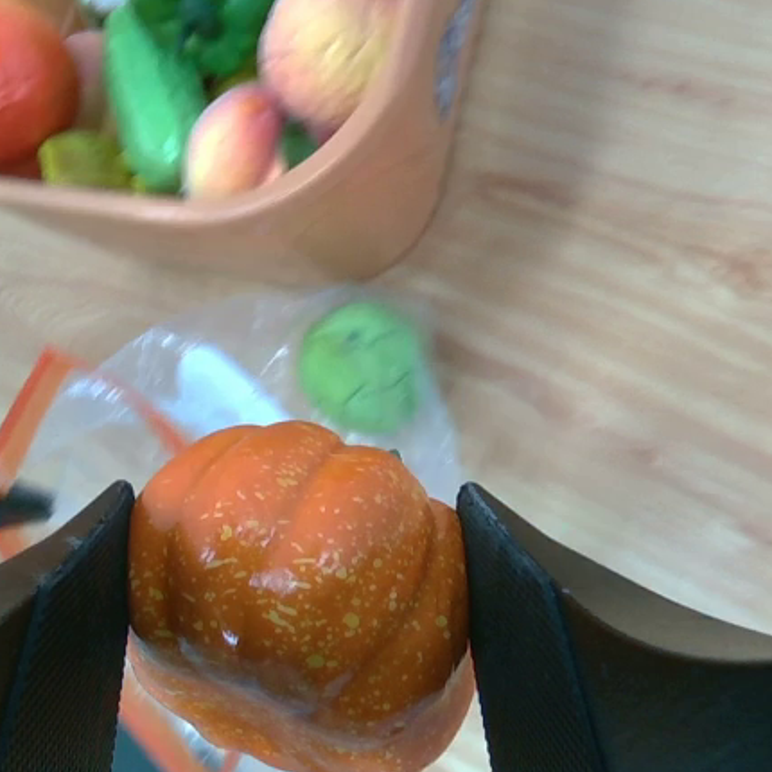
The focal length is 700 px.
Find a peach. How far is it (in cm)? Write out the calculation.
Pixel: (232, 151)
Endpoints: (189, 142), (279, 139)
Size in the image = sqrt((279 - 189)^2 + (142 - 139)^2) = 90 px
Actual size: about 3.8 cm
Depth = focal length * actual size / size in the image = 700 * 3.8 / 90 = 29.6 cm
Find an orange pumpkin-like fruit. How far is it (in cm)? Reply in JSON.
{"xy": [300, 613], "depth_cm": 10.3}
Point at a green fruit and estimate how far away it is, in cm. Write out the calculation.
Pixel: (363, 361)
Endpoints: (362, 302), (362, 431)
Size in the image = 431 - 302 = 129 px
Actual size: about 6.5 cm
Depth = focal length * actual size / size in the image = 700 * 6.5 / 129 = 35.3 cm
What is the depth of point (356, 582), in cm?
10.6
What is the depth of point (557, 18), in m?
0.39
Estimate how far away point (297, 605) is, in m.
0.10
